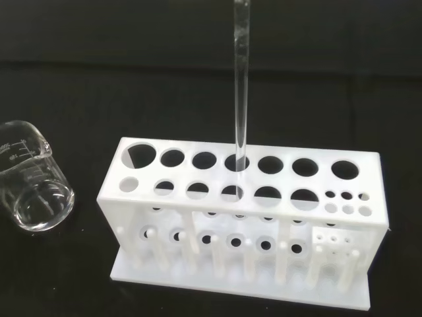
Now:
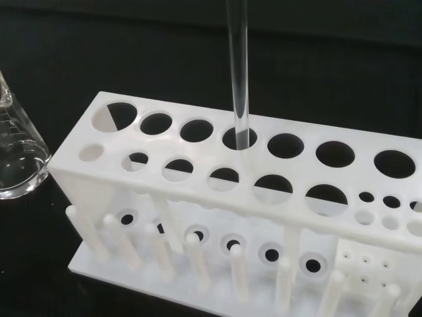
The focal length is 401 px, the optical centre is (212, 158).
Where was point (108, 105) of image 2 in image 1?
[130, 148]
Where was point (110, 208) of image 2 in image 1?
[134, 226]
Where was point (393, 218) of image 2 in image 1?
[349, 206]
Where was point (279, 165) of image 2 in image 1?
[269, 179]
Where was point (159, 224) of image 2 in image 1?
[176, 234]
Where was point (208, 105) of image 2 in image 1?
[195, 135]
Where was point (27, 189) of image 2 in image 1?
[59, 220]
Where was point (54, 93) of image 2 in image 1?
[60, 136]
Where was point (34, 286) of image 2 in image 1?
[84, 295]
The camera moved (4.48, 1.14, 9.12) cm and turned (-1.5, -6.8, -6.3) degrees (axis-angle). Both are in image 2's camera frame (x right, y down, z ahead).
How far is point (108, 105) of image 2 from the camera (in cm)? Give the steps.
Match in image 1: (130, 148)
Lens distortion: small
Corrected for the turn = (130, 148) rotated by (1.5, 6.8, 6.3) degrees = (181, 132)
Parallax in x = 181 - 108 = 73 px
Pixels from centre = 181 - 212 = -31 px
Depth = (focal length × move right - pixels from centre × move ahead) / parallax = (401 × 4.48 - (-31) × 9.12) / 73 = (1796.48 - (-282.72)) / 73 = 2079.2 / 73 = 28.5 cm
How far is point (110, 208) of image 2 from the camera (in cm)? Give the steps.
Match in image 1: (134, 226)
Lens distortion: small
Corrected for the turn = (134, 226) rotated by (1.5, 6.8, 6.3) degrees = (176, 208)
Parallax in x = 176 - 110 = 66 px
Pixels from centre = 176 - 212 = -36 px
Depth = (focal length × move right - pixels from centre × move ahead) / parallax = (401 × 4.48 - (-36) × 9.12) / 66 = (1796.48 - (-328.32)) / 66 = 2124.8 / 66 = 32.2 cm
